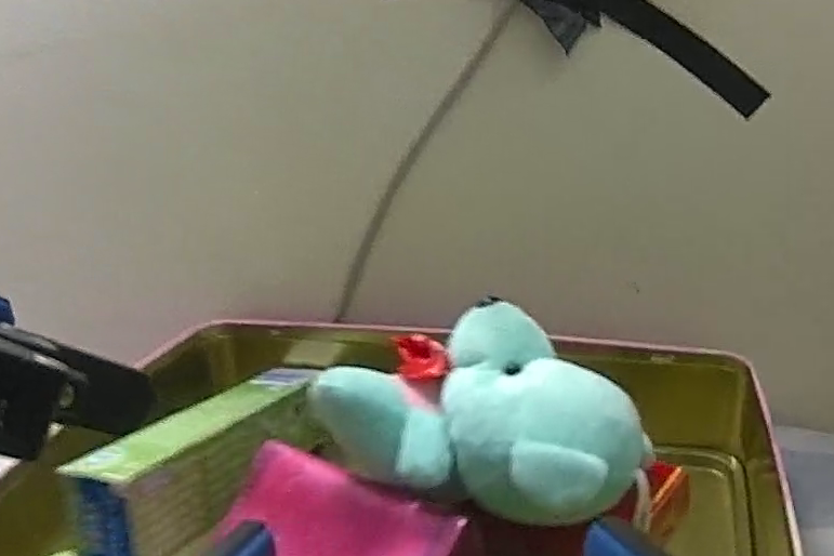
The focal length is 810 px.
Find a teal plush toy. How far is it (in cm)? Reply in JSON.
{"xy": [528, 434], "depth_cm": 24.1}
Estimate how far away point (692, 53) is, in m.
0.356
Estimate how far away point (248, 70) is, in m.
0.389
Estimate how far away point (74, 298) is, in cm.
46.2
